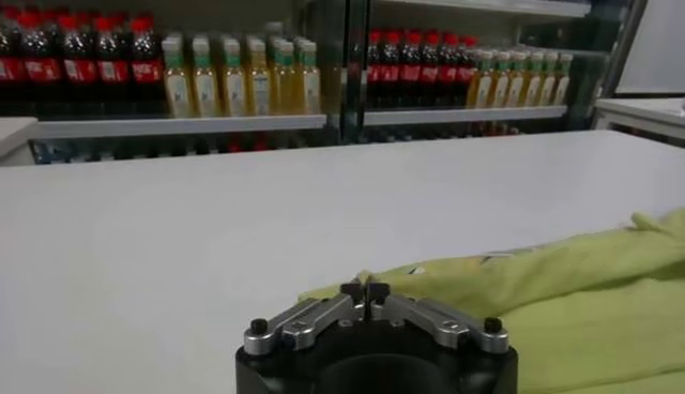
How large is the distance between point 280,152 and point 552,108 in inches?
49.24

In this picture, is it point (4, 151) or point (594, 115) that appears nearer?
point (4, 151)

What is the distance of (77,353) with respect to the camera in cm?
21.3

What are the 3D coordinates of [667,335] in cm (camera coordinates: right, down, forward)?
(23.0, 9.4, 24.8)

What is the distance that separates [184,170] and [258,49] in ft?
2.080

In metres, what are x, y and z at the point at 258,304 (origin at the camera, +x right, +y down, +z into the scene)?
(-0.062, 0.075, 0.259)

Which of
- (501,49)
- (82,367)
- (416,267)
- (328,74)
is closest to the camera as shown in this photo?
(82,367)

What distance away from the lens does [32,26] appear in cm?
79.1

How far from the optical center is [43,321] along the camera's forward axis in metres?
0.232

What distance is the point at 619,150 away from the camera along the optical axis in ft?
2.195

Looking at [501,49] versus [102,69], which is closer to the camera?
[102,69]

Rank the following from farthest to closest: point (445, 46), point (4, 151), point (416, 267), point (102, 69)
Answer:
point (445, 46) → point (102, 69) → point (4, 151) → point (416, 267)

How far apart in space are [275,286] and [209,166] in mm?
263

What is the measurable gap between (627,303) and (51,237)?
48.9 cm

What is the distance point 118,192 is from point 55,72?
0.670 m

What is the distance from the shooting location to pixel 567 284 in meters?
0.285

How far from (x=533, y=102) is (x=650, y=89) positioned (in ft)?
6.192

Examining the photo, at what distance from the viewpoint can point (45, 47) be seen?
0.805 metres

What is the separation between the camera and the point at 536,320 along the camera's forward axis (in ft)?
0.885

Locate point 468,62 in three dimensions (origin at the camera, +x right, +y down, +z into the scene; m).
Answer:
(0.423, -0.471, 1.185)

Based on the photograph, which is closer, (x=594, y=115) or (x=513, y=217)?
(x=513, y=217)

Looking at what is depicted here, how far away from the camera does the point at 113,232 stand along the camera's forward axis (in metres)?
0.327

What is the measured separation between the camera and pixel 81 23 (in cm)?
83.9
